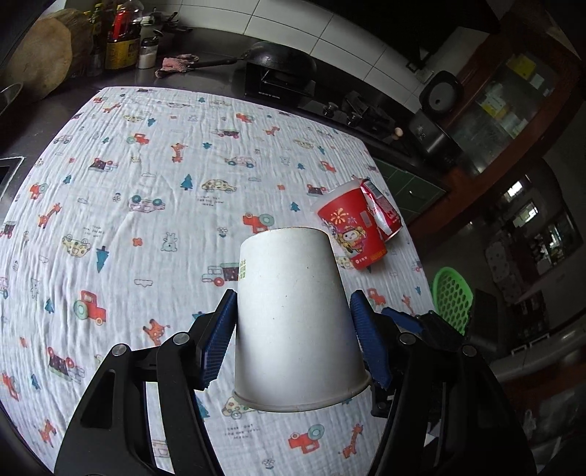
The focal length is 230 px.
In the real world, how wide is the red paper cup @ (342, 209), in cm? Looks like 6.3 centimetres.
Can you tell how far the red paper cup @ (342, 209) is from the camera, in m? I'd say 0.305 metres.
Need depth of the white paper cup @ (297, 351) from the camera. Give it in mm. I'd say 84 millimetres.
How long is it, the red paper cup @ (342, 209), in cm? I'd put the red paper cup @ (342, 209) at 11.6 centimetres.
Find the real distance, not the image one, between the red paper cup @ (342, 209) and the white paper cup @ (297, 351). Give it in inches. Estimated: 9.7 inches.
